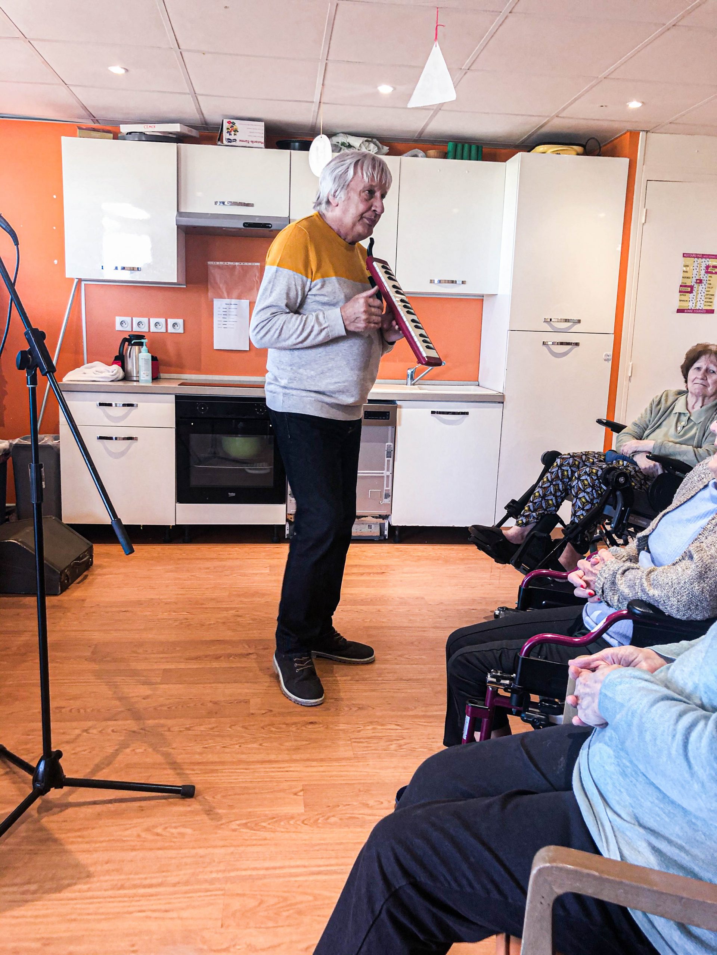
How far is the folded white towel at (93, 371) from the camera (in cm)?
388.3
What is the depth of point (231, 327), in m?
4.35
